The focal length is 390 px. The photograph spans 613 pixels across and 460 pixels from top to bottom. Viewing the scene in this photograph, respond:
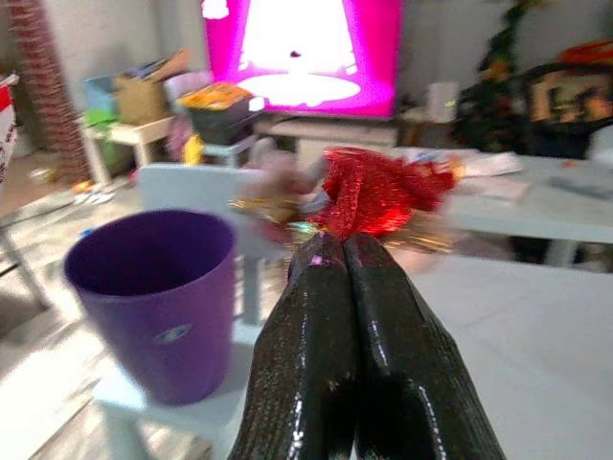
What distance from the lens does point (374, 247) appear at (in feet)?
0.282

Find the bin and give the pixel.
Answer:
(158, 297)

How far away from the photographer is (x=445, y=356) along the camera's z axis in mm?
61

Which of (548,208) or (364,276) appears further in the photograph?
(548,208)

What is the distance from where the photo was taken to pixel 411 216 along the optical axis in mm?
120

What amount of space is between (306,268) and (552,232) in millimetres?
1047

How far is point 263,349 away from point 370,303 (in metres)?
0.019

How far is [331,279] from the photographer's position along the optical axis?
0.071 meters

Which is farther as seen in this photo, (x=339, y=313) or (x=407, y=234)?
(x=407, y=234)

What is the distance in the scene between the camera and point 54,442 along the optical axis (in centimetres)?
96.0

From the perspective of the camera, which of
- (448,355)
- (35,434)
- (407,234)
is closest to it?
(448,355)

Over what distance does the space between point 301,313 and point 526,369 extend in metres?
0.355

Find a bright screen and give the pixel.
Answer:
(302, 53)

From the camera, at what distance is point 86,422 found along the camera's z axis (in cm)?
100.3

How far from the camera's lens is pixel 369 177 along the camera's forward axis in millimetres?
117

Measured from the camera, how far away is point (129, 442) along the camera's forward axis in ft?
2.622

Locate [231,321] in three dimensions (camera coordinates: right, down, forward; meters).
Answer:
(-0.132, 0.178, 0.724)

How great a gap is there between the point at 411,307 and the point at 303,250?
0.094 feet

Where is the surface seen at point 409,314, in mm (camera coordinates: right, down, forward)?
(18, 15, 65)
